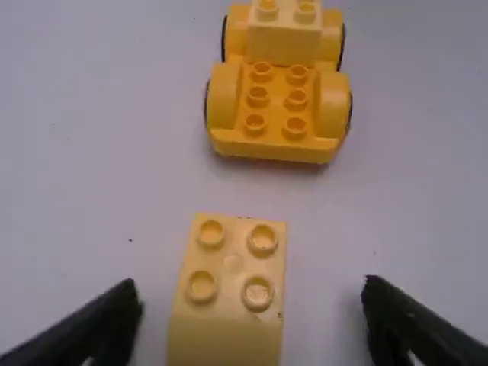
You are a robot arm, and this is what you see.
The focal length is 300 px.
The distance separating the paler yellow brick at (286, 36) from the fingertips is 11 cm.
